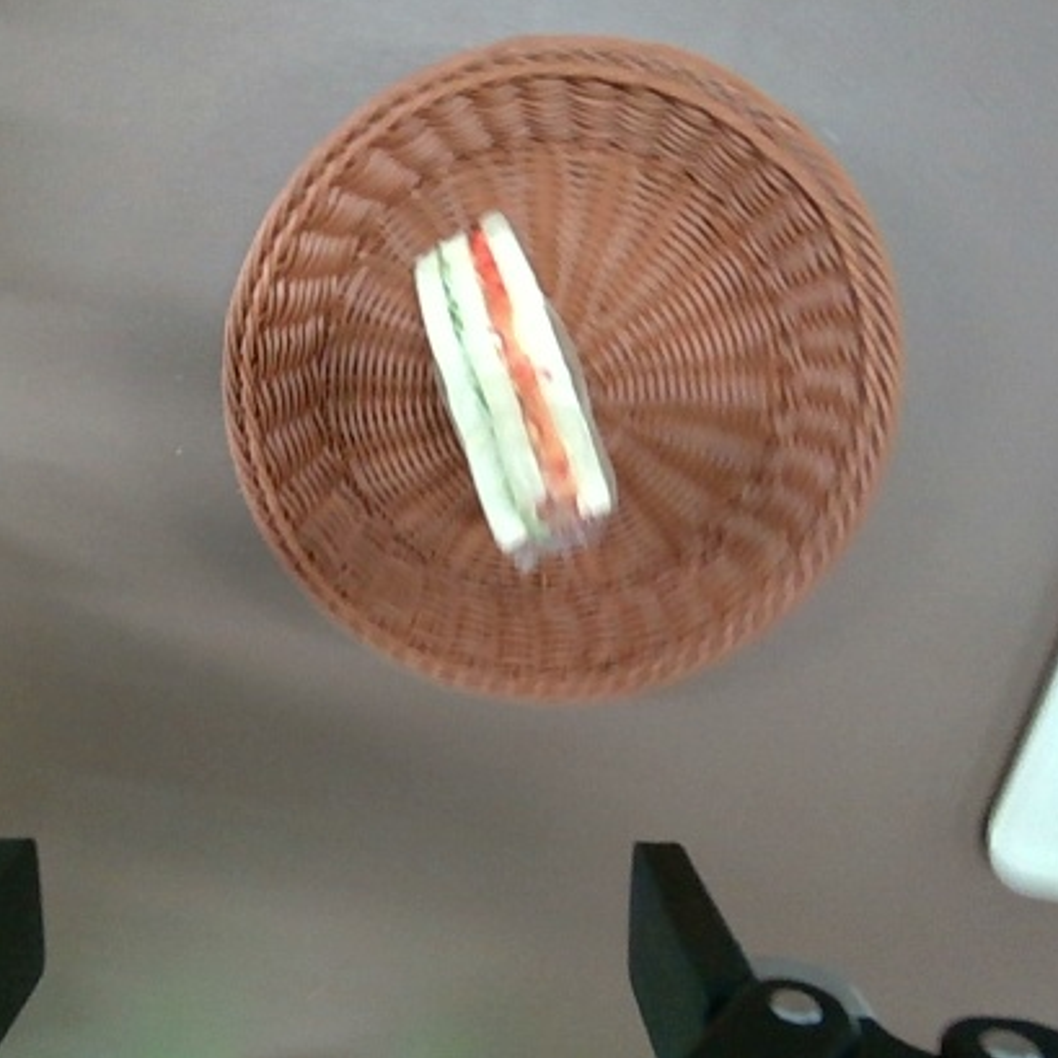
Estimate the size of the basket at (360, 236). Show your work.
True span ≈ 28.8 cm
Edge pixels: (325, 607), (802, 129)
Apparent span = √((802 - 325)² + (607 - 129)²) = 675 px
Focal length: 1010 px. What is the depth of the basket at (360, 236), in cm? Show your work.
Distance from the camera = focal length · true span / apparent span = 1010 · 28.8 / 675 = 43.1 cm
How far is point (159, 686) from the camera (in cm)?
56.5
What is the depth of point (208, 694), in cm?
56.4
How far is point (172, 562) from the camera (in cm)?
53.9
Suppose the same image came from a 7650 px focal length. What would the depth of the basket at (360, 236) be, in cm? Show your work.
Distance from the camera = focal length · true span / apparent span = 7650 · 28.8 / 675 = 326.4 cm
